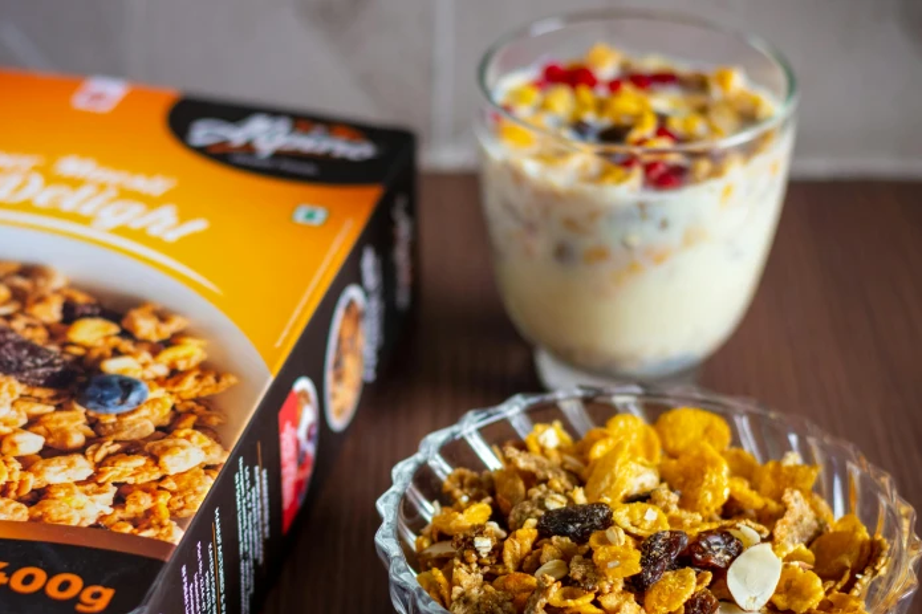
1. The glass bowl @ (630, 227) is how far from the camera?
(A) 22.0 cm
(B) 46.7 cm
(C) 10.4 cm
(B)
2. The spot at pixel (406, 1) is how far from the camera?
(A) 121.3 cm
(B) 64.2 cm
(B)
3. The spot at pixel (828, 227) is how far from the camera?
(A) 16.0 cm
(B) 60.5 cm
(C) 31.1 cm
(B)
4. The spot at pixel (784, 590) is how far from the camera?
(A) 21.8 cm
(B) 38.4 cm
(B)
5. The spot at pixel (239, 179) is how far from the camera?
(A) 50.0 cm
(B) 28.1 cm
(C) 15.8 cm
(A)
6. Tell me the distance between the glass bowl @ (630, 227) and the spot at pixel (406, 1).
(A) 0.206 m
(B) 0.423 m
(A)
